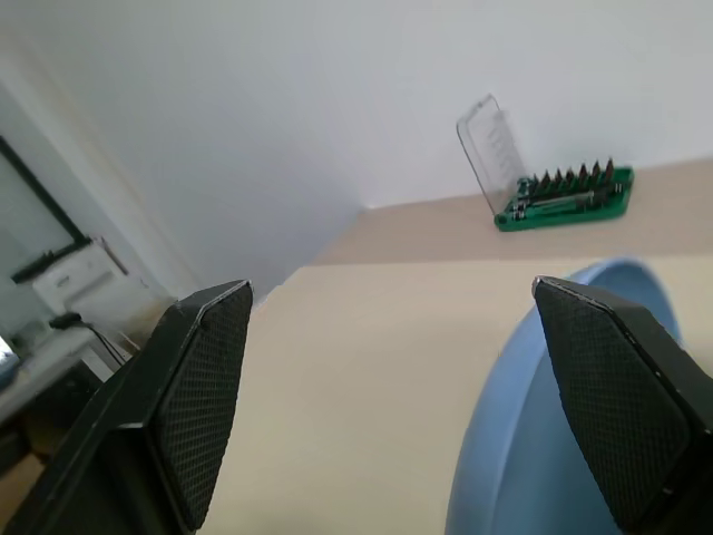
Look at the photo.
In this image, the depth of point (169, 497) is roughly 62 mm.
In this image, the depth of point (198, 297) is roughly 81 mm.
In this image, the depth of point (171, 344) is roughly 66 mm.
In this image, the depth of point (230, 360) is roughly 83 mm.
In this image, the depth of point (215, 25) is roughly 808 mm.
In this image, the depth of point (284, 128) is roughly 879 mm.
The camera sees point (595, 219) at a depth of 505 mm.
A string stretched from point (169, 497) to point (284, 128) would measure 881 mm.
